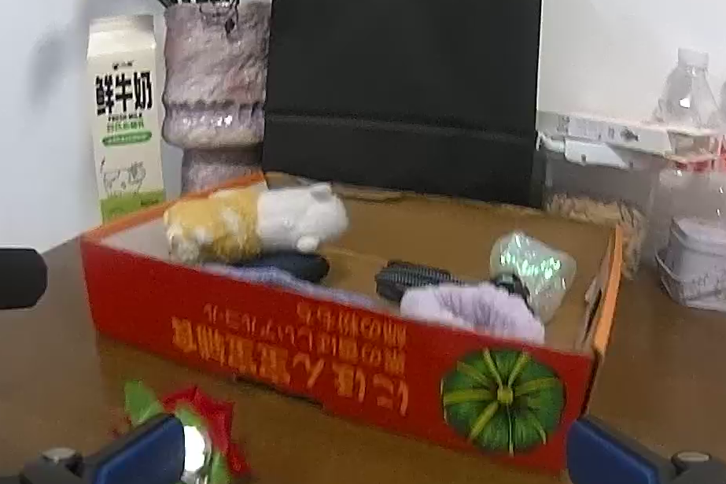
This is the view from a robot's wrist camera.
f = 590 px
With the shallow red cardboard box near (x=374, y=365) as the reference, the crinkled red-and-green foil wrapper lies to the left in the picture.
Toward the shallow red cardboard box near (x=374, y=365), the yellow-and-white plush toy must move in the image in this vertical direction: down.
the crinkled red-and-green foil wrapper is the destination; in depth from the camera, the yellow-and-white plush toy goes closer
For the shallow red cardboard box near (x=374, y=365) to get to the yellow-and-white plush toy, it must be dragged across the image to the left.
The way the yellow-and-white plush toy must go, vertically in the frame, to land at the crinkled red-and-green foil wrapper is down.
